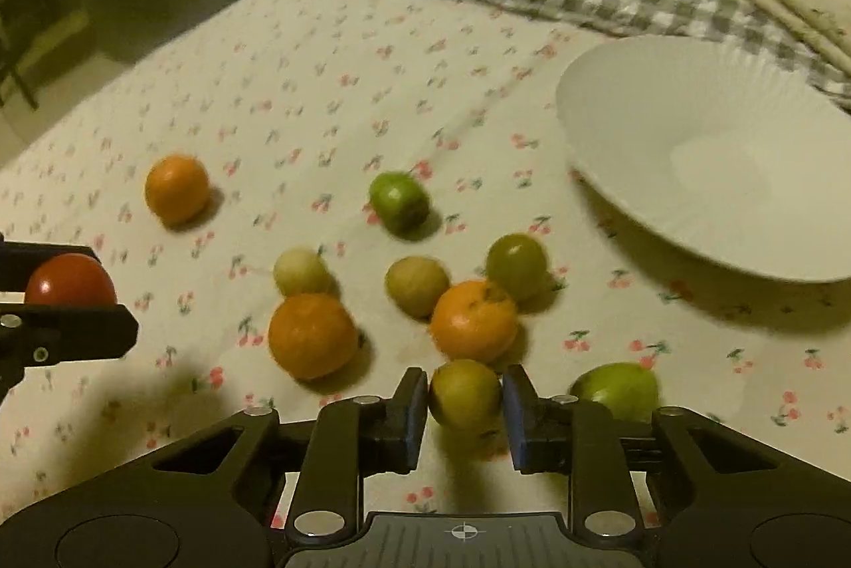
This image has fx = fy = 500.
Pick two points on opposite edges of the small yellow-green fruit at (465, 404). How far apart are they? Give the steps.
Physical size ≈ 2.3 cm
Opposite edges: (465, 359), (465, 437)
Size in pixels = 437 - 359 = 78 px
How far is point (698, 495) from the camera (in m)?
0.059
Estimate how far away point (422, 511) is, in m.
0.159
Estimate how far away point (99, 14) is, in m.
1.001
